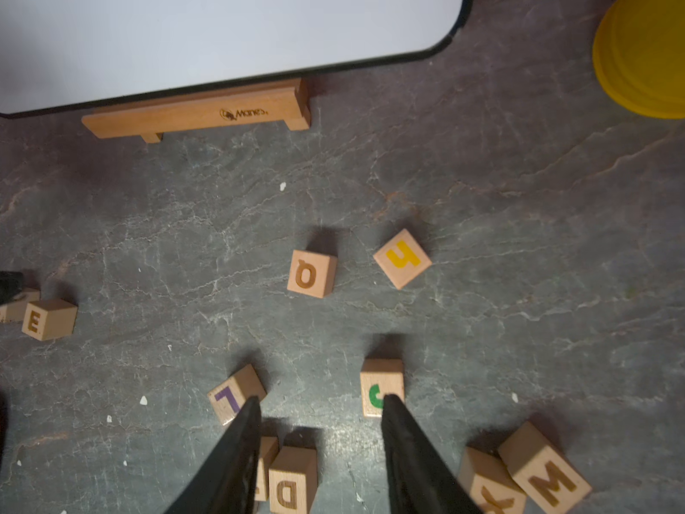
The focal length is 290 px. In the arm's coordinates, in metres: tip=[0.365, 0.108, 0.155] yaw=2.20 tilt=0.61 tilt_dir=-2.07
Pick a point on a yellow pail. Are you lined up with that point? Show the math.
Yellow pail: pixel (656, 34)
Where the gripper would land, going straight down: (371, 334)
Gap right in the picture ≈ 0.159 m
Gap up in the picture ≈ 0.166 m
Picture right, in the arm's axes = (cos(yaw), sin(yaw)) = (cos(2.20), sin(2.20)) = (-0.589, 0.808)
Picture up, in the arm's axes = (-sin(yaw), cos(yaw)) = (-0.808, -0.589)
Move = gap right × picture right + gap up × picture up = 0.159 × (-0.589, 0.808) + 0.166 × (-0.808, -0.589) = (-0.228, 0.031) m
Goal = tip + move = (0.365, 0.108) + (-0.228, 0.031) = (0.137, 0.139) m
Distance to move = √((-0.228)² + 0.031²) = 0.230 m
Lined up (within 0.02 m)? 0.230 ≥ 0.02, so no
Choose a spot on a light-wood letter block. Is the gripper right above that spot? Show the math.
Light-wood letter block: pixel (542, 472)
Where the gripper would land, going straight down: (371, 334)
Gap right in the picture ≈ 0.104 m
Gap up in the picture ≈ -0.066 m
Picture right, in the arm's axes = (cos(yaw), sin(yaw)) = (cos(2.20), sin(2.20)) = (-0.589, 0.808)
Picture up, in the arm's axes = (-sin(yaw), cos(yaw)) = (-0.808, -0.589)
Move = gap right × picture right + gap up × picture up = 0.104 × (-0.589, 0.808) + (-0.066) × (-0.808, -0.589) = (-0.008, 0.123) m
Goal = tip + move = (0.365, 0.108) + (-0.008, 0.123) = (0.357, 0.231) m
Distance to move = √((-0.008)² + 0.123²) = 0.123 m
Lined up (within 0.02 m)? 0.123 ≥ 0.02, so no
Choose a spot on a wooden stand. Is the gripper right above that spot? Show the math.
Wooden stand: pixel (273, 100)
Where the gripper would land, going straight down: (371, 334)
Gap right in the picture ≈ -0.058 m
Gap up in the picture ≈ 0.155 m
Picture right, in the arm's axes = (cos(yaw), sin(yaw)) = (cos(2.20), sin(2.20)) = (-0.589, 0.808)
Picture up, in the arm's axes = (-sin(yaw), cos(yaw)) = (-0.808, -0.589)
Move = gap right × picture right + gap up × picture up = -0.058 × (-0.589, 0.808) + 0.155 × (-0.808, -0.589) = (-0.091, -0.138) m
Goal = tip + move = (0.365, 0.108) + (-0.091, -0.138) = (0.274, -0.030) m
Distance to move = √((-0.091)² + (-0.138)²) = 0.165 m
Lined up (within 0.02 m)? 0.165 ≥ 0.02, so no
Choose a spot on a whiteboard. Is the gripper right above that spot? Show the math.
Whiteboard: pixel (25, 56)
Where the gripper would land, going straight down: (371, 334)
Gap right in the picture ≈ -0.246 m
Gap up in the picture ≈ 0.197 m
Picture right, in the arm's axes = (cos(yaw), sin(yaw)) = (cos(2.20), sin(2.20)) = (-0.589, 0.808)
Picture up, in the arm's axes = (-sin(yaw), cos(yaw)) = (-0.808, -0.589)
Move = gap right × picture right + gap up × picture up = -0.246 × (-0.589, 0.808) + 0.197 × (-0.808, -0.589) = (-0.014, -0.315) m
Goal = tip + move = (0.365, 0.108) + (-0.014, -0.315) = (0.351, -0.207) m
Distance to move = √((-0.014)² + (-0.315)²) = 0.315 m
Lined up (within 0.02 m)? 0.315 ≥ 0.02, so no
